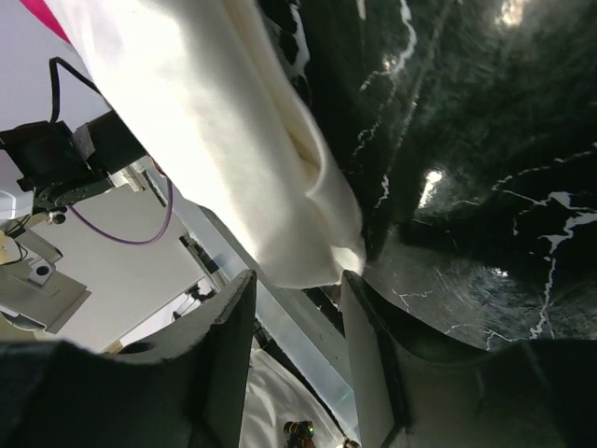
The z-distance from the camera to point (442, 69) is 8 centimeters.
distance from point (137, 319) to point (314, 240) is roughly 226 centimeters
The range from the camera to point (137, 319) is 211 centimeters.
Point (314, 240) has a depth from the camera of 13 centimeters.
